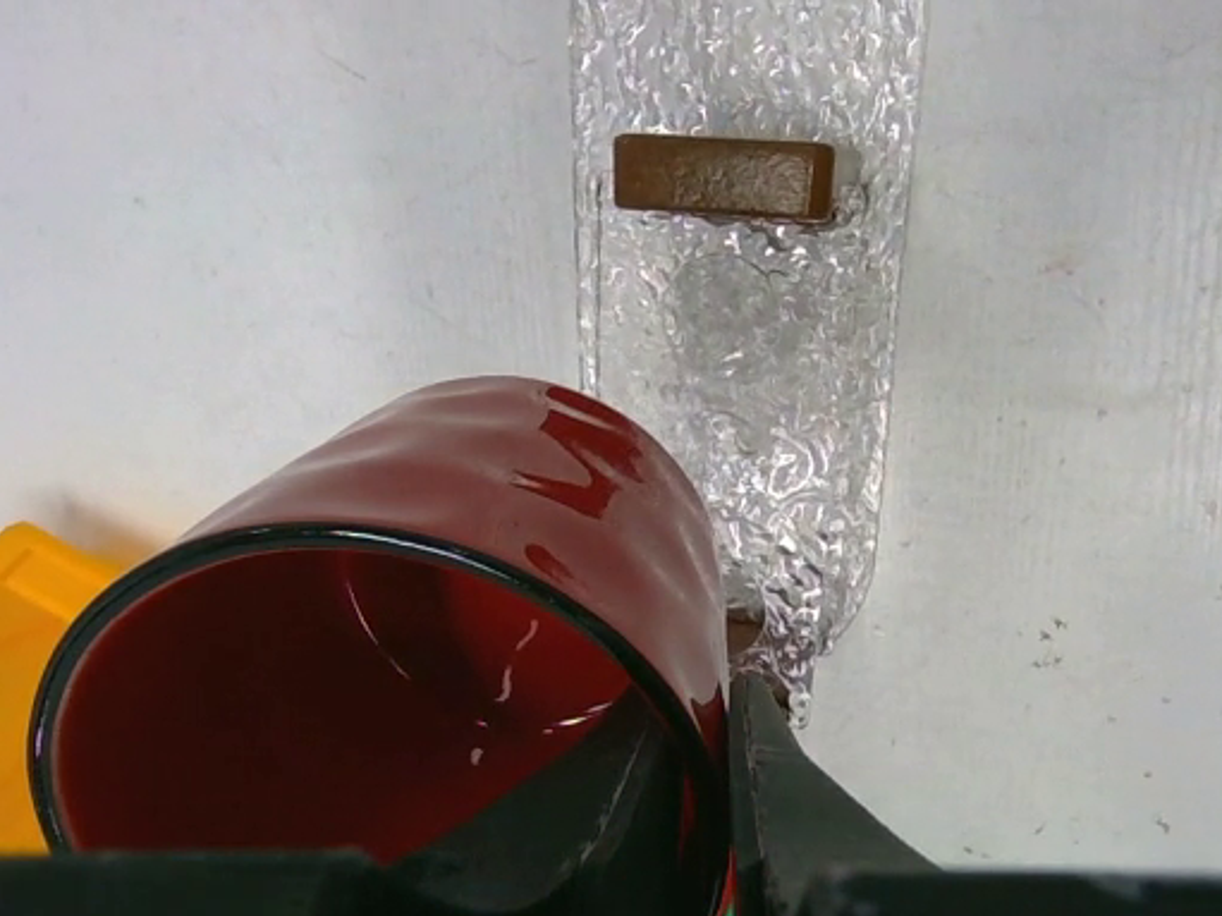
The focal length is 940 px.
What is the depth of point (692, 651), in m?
0.12
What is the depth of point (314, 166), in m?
0.35
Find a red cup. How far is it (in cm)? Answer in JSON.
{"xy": [455, 599], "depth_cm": 17.7}
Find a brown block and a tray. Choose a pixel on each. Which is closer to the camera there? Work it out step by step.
Brown block: pixel (723, 175), depth ~ 24.3 cm
Tray: pixel (747, 359), depth ~ 34.5 cm
Comparison: 24.3 < 34.5
Closer: brown block
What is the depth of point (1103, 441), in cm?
32.7
